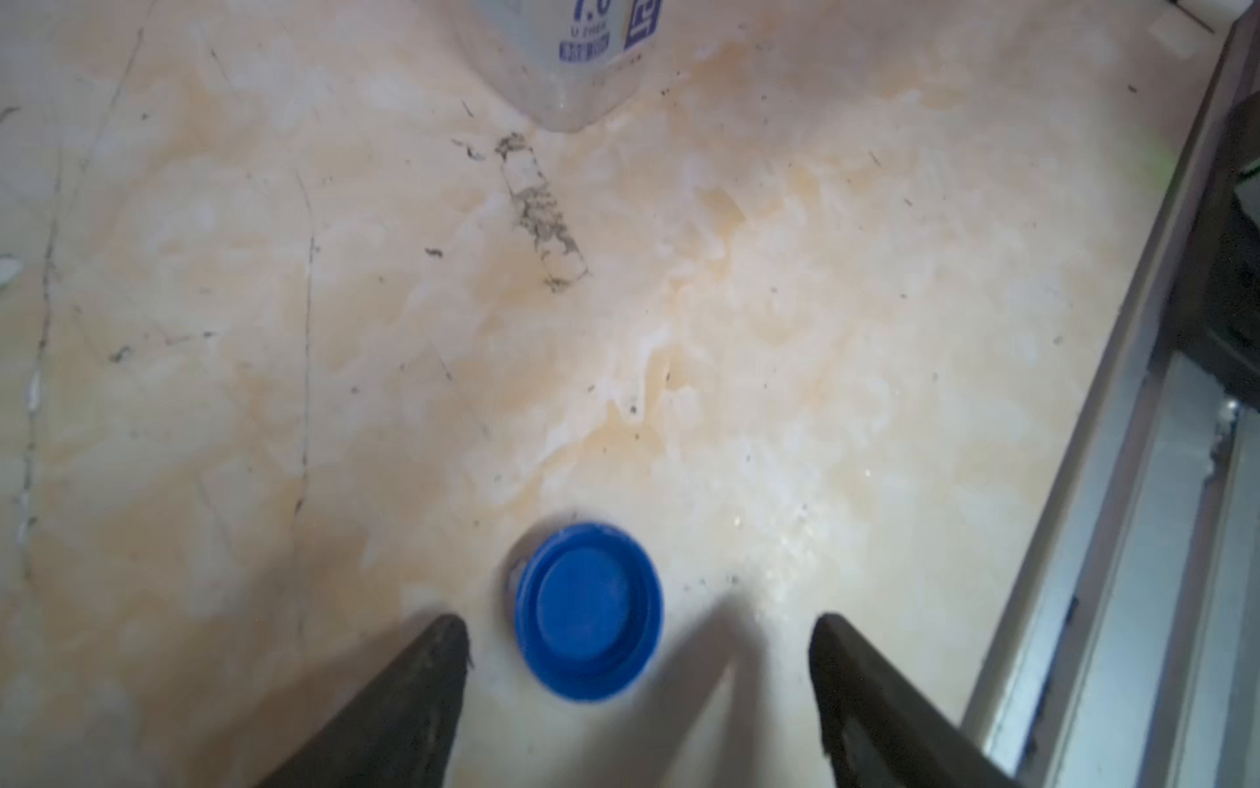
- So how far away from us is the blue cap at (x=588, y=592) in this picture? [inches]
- 4.1in, roughly.
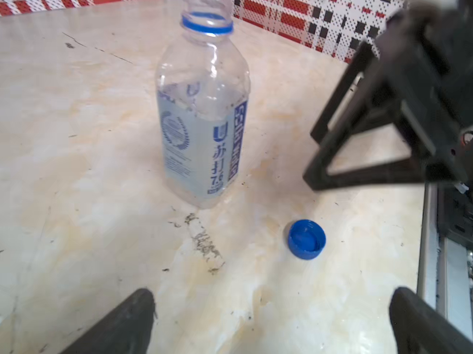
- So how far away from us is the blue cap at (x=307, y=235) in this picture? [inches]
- 8.8in, roughly.
